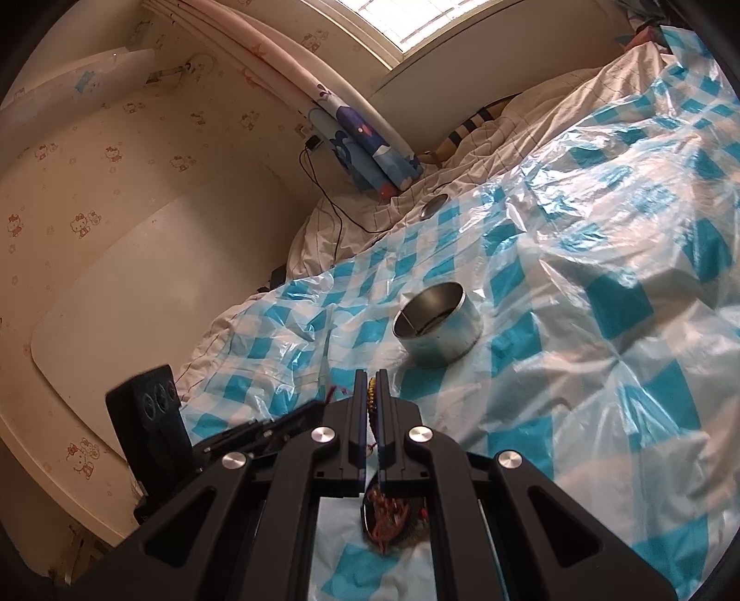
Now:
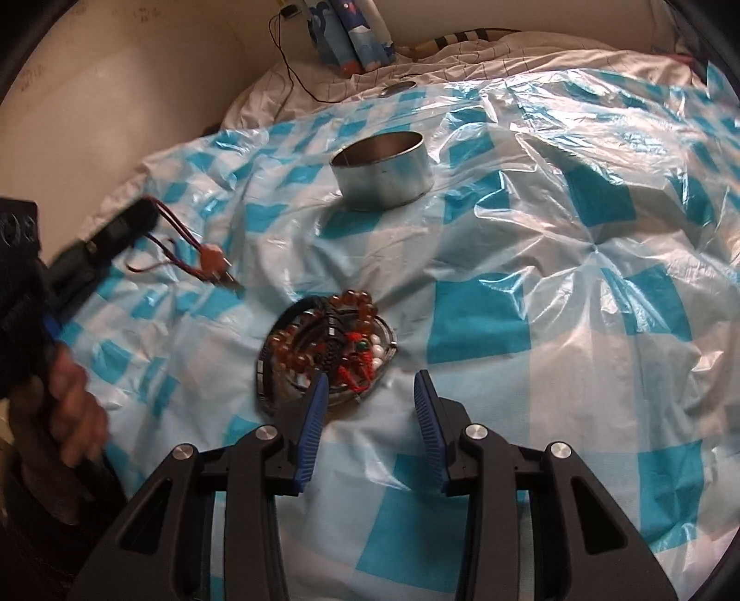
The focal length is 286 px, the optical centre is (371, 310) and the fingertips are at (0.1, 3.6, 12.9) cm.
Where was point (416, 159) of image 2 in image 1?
[464, 312]
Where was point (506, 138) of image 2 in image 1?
[533, 265]
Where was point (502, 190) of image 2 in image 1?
[534, 334]
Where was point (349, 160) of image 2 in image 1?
[410, 321]
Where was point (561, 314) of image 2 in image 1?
[578, 448]
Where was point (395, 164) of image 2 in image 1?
[447, 325]
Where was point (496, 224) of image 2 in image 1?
[530, 374]
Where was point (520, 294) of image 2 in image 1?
[550, 434]
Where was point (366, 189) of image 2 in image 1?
[429, 352]
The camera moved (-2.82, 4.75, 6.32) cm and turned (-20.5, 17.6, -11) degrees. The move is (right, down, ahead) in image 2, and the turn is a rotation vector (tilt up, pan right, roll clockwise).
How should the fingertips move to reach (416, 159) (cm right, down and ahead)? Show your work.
In image 1: (464, 312)
Lens distortion: too large to triangulate
Depth ≈ 22.9 cm
Right of the camera ≈ 4.1 cm
Down from the camera ≈ -13.6 cm
Offset = (right, down, depth) - fingertips = (4.1, -13.6, 22.9) - (0.1, 3.6, 12.9) = (4.0, -17.2, 10.0) cm
If I closed now, would that point be between the fingertips? no
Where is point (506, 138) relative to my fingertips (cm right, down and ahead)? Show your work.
In image 1: (533, 265)
Lens distortion: too large to triangulate
Depth ≈ 22.4 cm
Right of the camera ≈ 13.5 cm
Down from the camera ≈ -17.2 cm
Offset = (right, down, depth) - fingertips = (13.5, -17.2, 22.4) - (0.1, 3.6, 12.9) = (13.4, -20.8, 9.5) cm
If I closed now, would that point be between the fingertips? no
